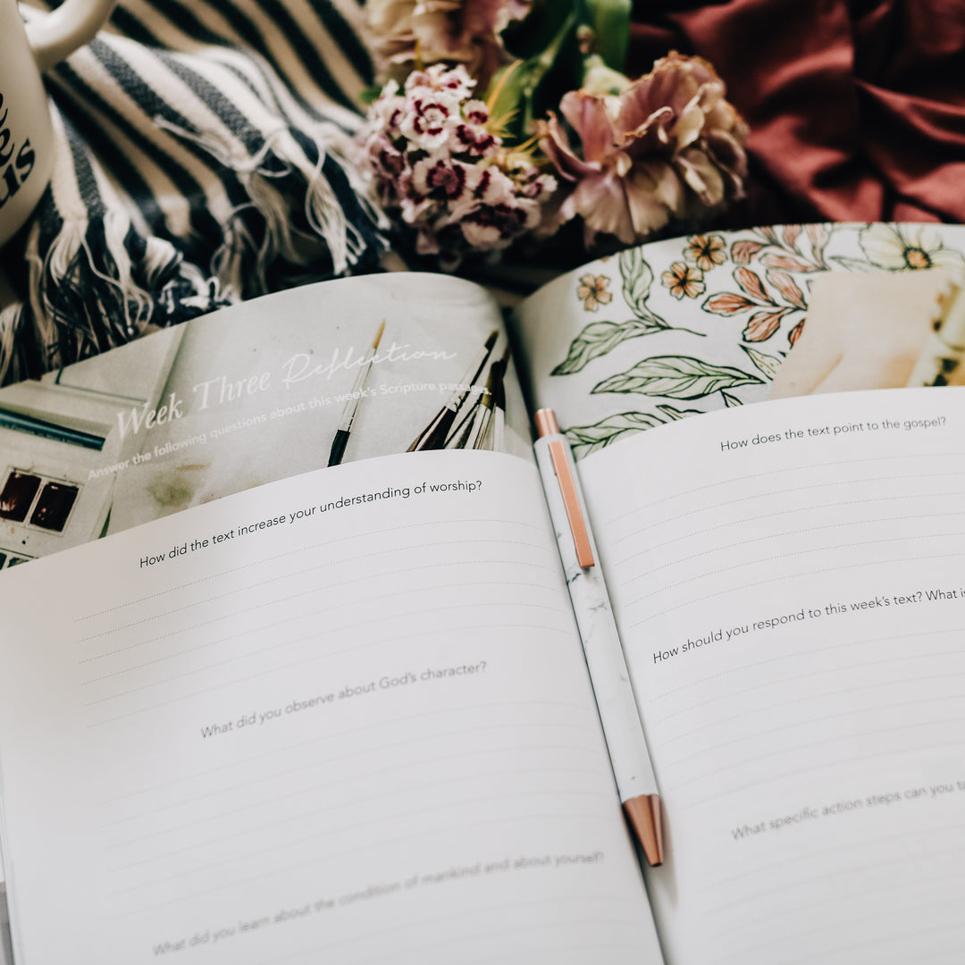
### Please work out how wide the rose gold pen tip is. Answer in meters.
0.008

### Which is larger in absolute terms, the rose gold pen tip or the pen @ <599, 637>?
pen

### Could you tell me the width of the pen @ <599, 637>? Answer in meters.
0.009

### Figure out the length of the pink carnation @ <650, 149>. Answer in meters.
0.066

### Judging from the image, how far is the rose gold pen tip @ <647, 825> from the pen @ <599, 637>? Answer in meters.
0.054

